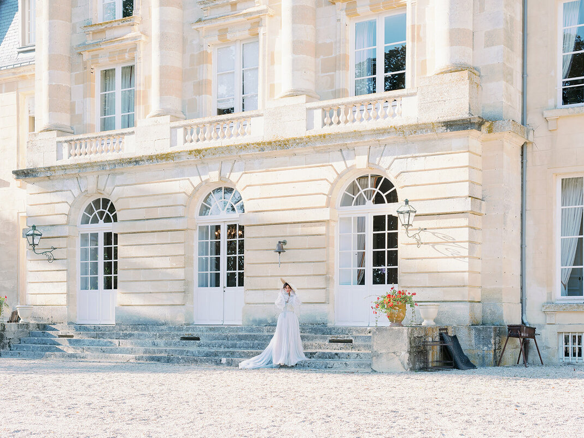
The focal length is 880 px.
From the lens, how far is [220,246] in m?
19.1

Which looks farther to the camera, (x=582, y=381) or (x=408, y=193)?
(x=408, y=193)

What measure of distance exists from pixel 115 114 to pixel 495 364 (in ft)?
36.0

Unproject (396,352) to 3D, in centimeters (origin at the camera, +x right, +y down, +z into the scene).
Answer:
(168, 216, 1416)

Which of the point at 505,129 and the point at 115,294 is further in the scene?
the point at 115,294

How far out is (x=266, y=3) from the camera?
739 inches

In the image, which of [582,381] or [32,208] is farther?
[32,208]

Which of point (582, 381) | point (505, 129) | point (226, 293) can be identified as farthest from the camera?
point (226, 293)

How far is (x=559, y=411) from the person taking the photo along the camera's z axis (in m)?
9.64

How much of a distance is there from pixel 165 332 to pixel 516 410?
10.1m

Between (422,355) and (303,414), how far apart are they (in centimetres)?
541

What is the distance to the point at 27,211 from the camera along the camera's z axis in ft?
70.6

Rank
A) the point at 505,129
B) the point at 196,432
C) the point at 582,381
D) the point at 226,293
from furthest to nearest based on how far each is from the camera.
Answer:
1. the point at 226,293
2. the point at 505,129
3. the point at 582,381
4. the point at 196,432

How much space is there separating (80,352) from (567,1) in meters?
11.9

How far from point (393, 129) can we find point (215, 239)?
500cm

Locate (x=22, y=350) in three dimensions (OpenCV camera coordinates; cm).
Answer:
(-588, 286, 1907)

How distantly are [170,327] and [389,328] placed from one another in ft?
19.7

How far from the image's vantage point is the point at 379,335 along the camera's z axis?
14.3m

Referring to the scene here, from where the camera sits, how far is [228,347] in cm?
1700

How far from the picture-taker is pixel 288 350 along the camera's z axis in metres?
15.3

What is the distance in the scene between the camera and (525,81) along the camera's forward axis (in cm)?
1686

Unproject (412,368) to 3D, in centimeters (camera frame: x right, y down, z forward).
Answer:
(194, 240, 1417)

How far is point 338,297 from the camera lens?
1734cm
